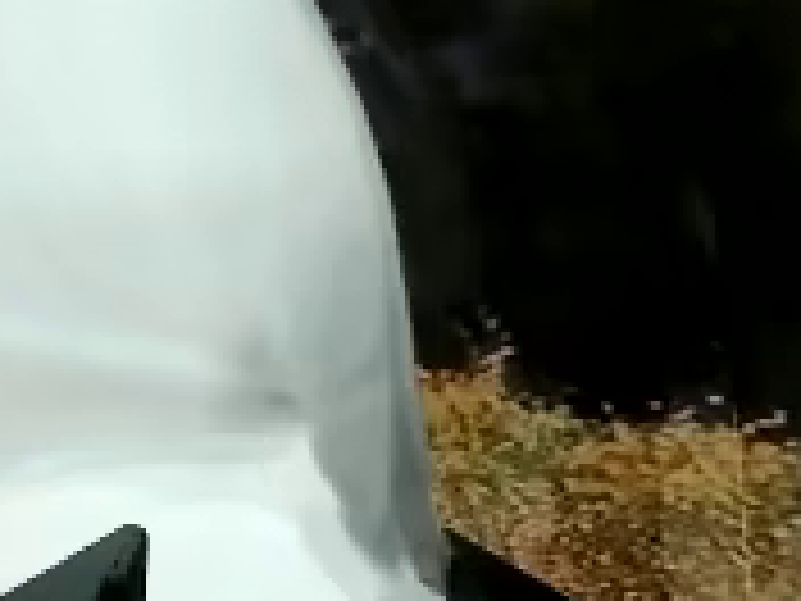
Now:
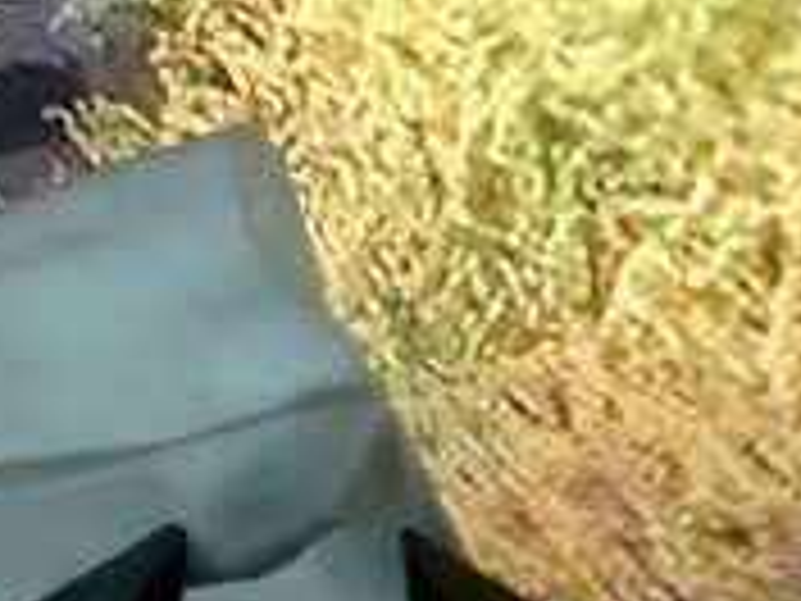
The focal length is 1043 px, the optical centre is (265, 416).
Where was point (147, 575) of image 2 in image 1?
on the gripper
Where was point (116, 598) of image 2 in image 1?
on the gripper
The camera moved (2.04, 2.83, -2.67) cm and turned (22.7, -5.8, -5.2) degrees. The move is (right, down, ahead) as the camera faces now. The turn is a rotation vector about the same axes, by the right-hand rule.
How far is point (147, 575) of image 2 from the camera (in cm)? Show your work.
Match in image 1: it moves with the camera, so can't triangulate
Estimated depth ≈ 14.4 cm
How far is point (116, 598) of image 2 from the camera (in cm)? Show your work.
Match in image 1: it moves with the camera, so can't triangulate
Estimated depth ≈ 13.4 cm
